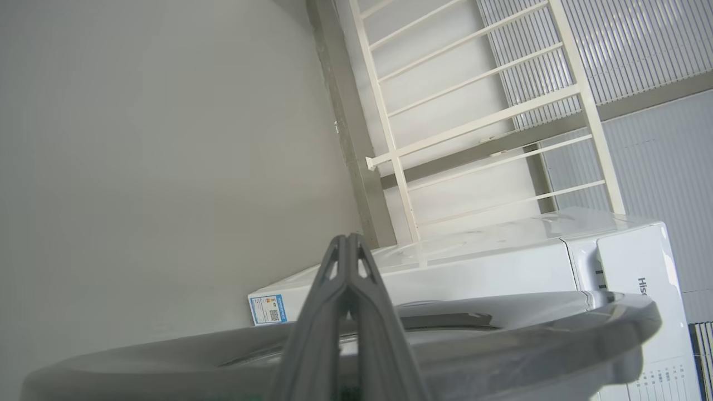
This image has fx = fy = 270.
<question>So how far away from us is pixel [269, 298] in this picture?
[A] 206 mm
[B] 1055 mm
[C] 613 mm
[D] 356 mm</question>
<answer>C</answer>
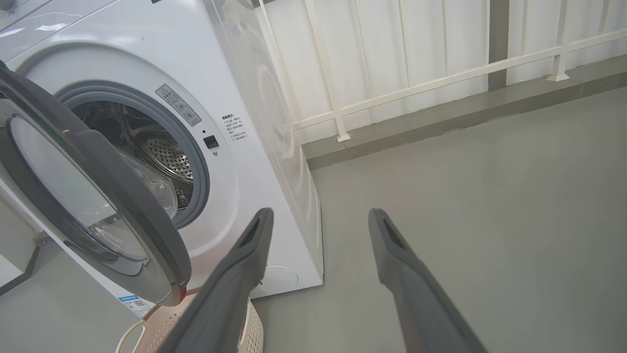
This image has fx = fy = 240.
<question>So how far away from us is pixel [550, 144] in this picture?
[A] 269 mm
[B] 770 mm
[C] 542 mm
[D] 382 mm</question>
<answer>B</answer>
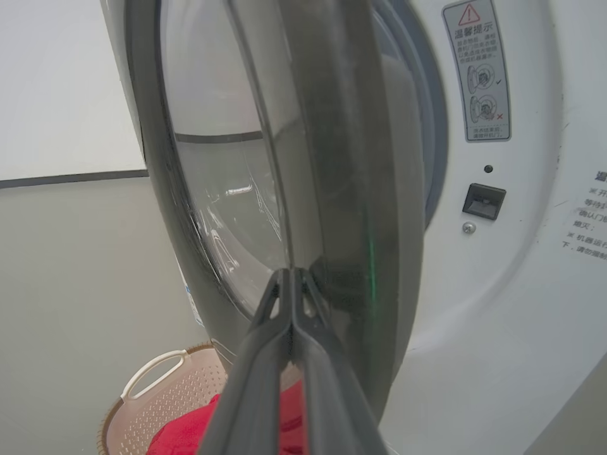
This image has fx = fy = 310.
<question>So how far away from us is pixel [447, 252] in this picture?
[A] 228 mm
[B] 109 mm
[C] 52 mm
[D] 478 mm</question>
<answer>A</answer>
